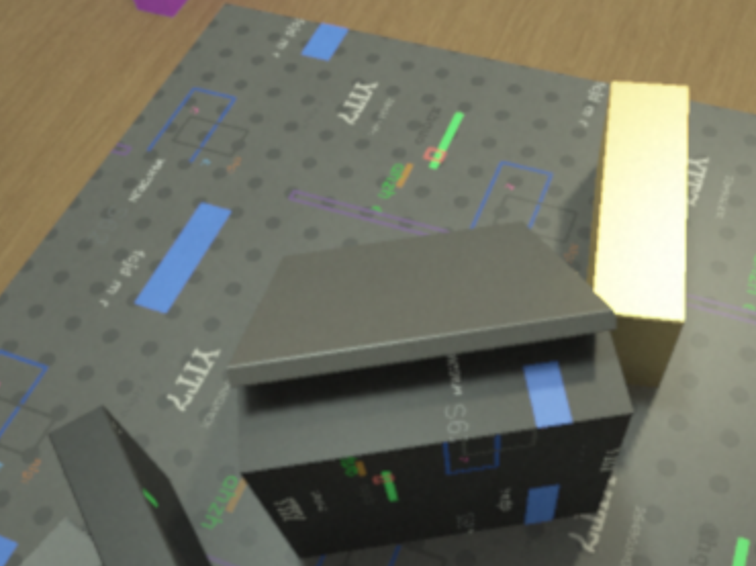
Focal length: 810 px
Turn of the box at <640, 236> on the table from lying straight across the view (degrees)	78°
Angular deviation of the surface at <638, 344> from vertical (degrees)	0°
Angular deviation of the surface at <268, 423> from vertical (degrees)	90°
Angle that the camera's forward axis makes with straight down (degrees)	36°
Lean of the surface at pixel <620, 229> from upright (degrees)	90°
